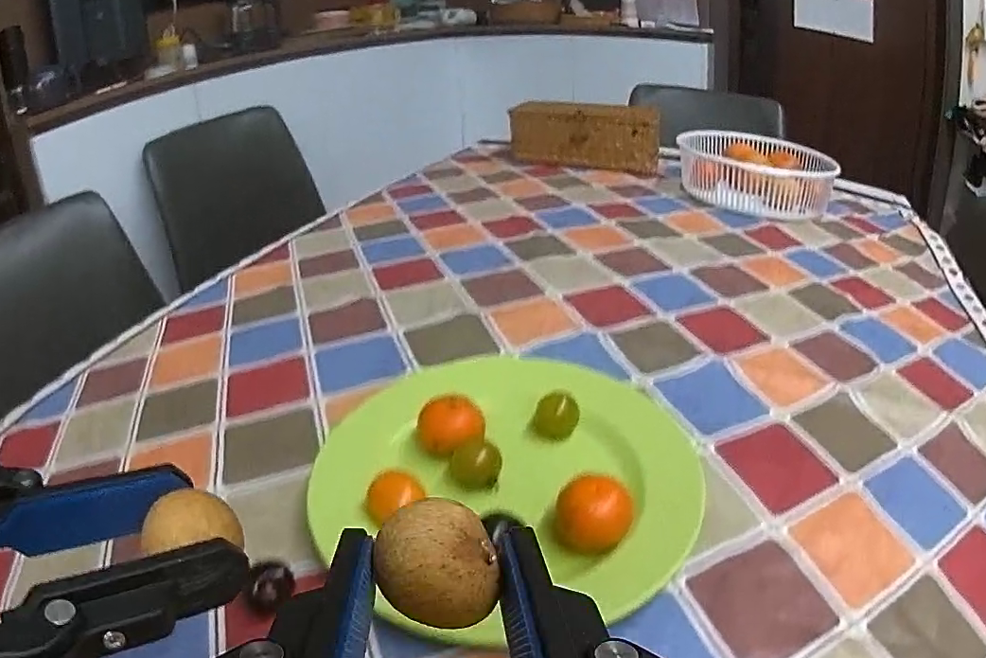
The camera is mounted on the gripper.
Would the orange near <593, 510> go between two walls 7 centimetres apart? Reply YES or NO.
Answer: YES
